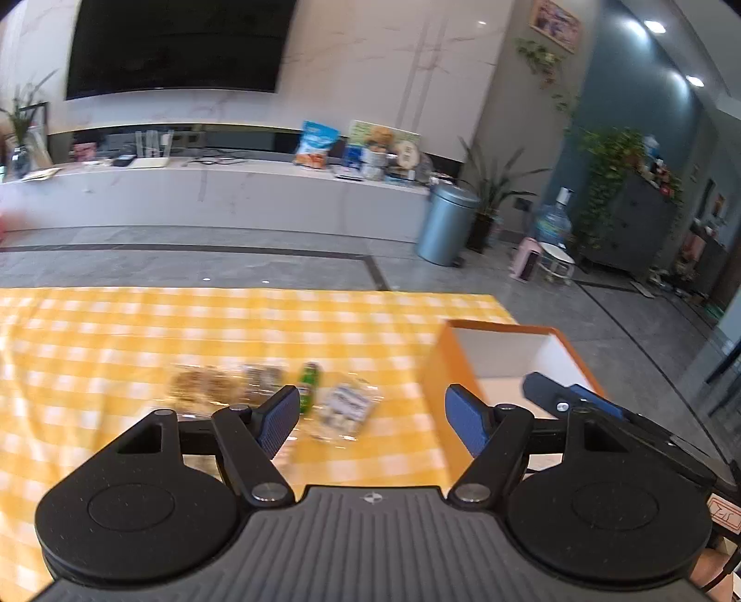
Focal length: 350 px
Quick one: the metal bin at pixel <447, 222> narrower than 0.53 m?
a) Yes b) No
a) Yes
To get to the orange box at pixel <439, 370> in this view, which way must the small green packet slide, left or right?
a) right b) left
a) right
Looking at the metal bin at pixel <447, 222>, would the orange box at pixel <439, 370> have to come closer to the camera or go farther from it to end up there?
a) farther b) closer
a) farther
